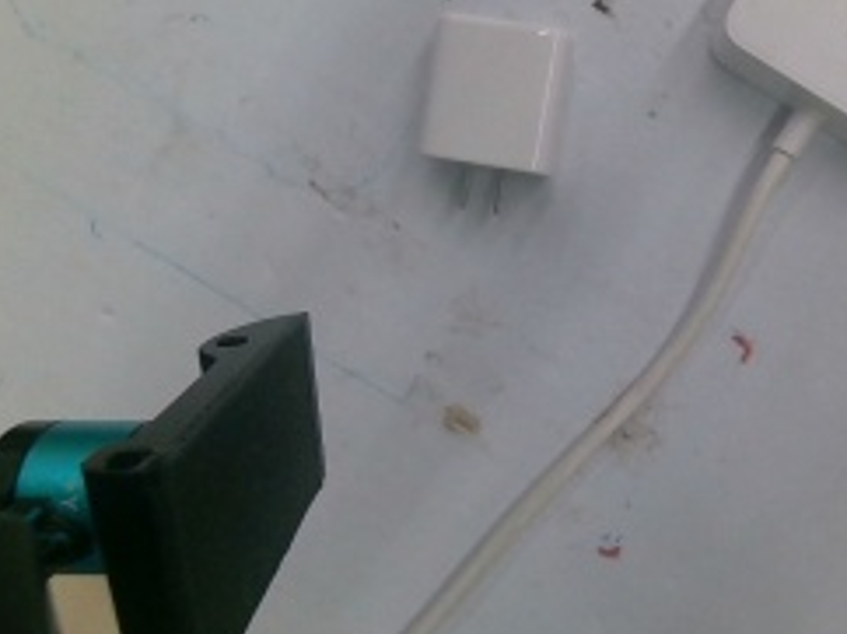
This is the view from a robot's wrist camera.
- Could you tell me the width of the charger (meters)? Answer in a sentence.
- The real-world width of the charger is close to 0.046 metres.
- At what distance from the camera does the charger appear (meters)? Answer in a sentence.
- The charger lies at roughly 0.254 metres from the camera.
